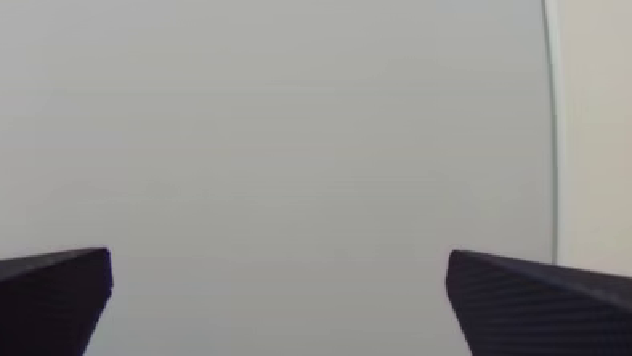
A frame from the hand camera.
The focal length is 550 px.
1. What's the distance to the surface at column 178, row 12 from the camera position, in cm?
36.6 centimeters
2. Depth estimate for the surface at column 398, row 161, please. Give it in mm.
453 millimeters
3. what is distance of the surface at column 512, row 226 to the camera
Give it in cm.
51.3 centimeters
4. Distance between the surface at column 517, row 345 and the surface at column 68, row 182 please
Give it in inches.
12.5 inches
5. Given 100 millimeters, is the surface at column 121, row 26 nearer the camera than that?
no
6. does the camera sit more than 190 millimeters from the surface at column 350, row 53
yes
